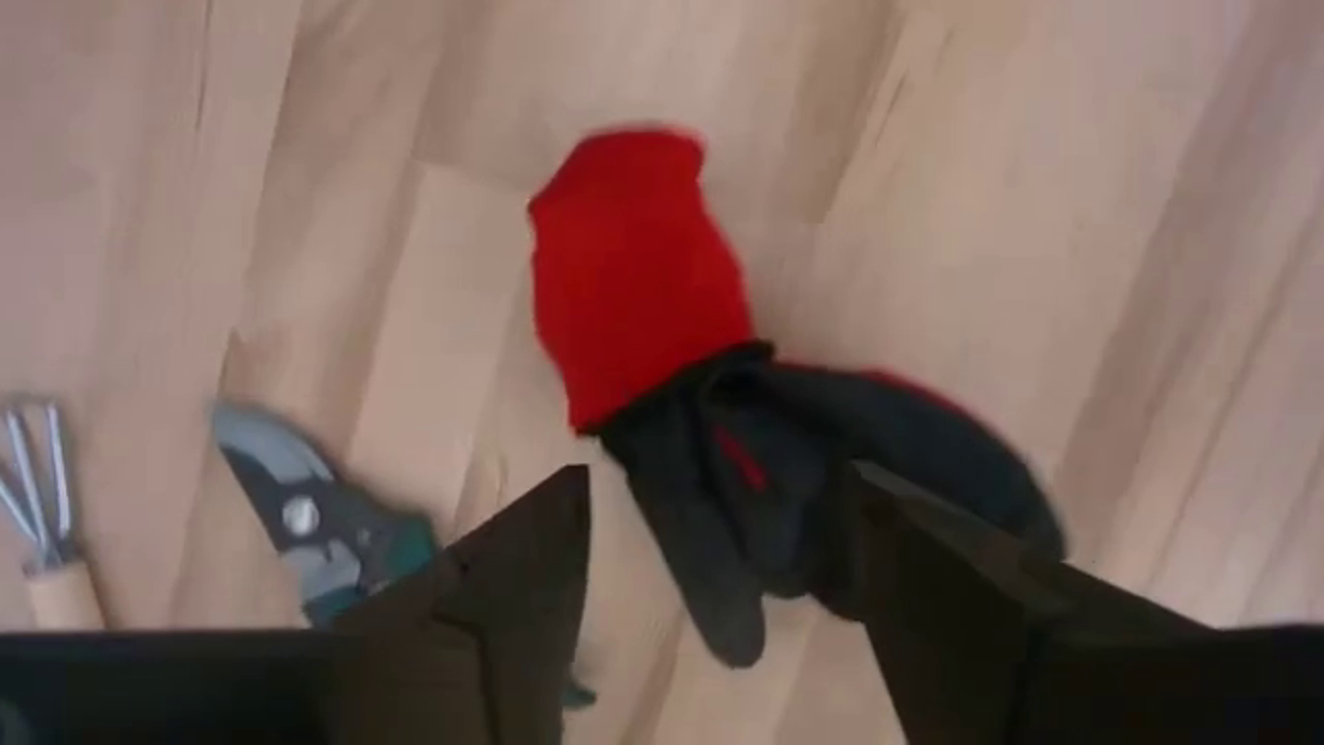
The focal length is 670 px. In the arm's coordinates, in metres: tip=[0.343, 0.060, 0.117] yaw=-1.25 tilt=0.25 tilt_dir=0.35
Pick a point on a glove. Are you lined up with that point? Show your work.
Glove: pixel (729, 427)
Where the gripper would land: (697, 416)
Offset right in the image ~ 0.009 m
Offset up in the image ~ -0.003 m
Image right, in the arm's axes = (cos(yaw), sin(yaw)) = (cos(-1.25), sin(-1.25)) = (0.315, -0.949)
Image up, in the arm's axes = (-sin(yaw), cos(yaw)) = (0.949, 0.315)
Move = offset right * image right + offset up * image up = 0.009 * (0.315, -0.949) + (-0.003) * (0.949, 0.315) = (0.000, -0.009) m
New position = tip + move = (0.343, 0.060) + (0.000, -0.009) = (0.343, 0.051) m
Distance to move = sqrt(0.000**2 + (-0.009)**2) = 0.009 m
Lined up (within 0.02 m)? 0.009 < 0.02, so yes
